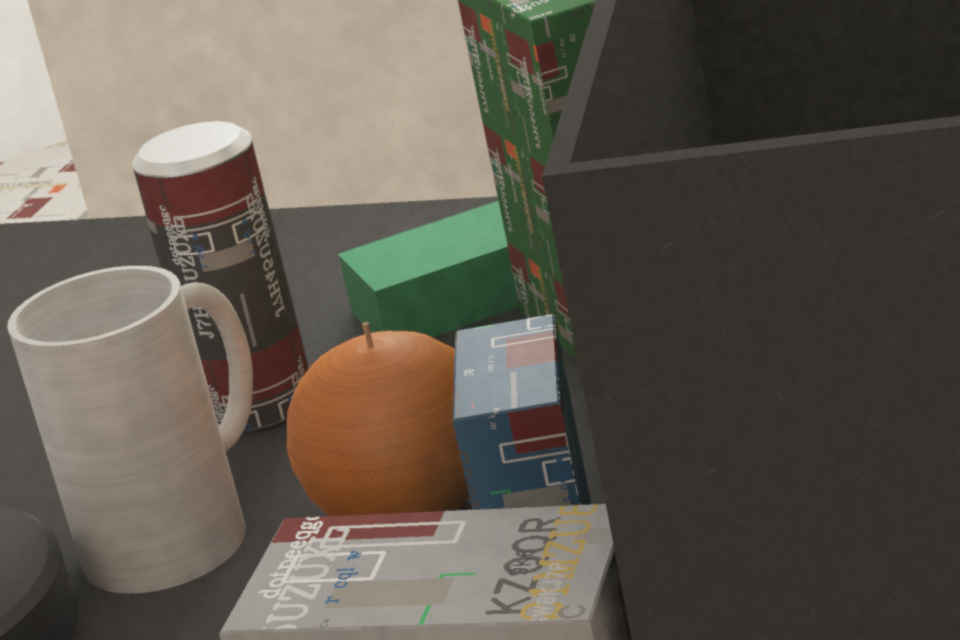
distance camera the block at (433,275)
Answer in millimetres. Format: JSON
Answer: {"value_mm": 1086}
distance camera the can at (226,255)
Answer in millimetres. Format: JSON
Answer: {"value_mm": 1000}
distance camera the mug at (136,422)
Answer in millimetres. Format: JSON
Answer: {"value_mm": 902}
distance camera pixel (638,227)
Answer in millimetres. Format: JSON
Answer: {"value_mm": 662}
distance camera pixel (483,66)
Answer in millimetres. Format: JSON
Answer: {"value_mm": 1030}
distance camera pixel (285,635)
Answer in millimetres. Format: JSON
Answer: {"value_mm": 744}
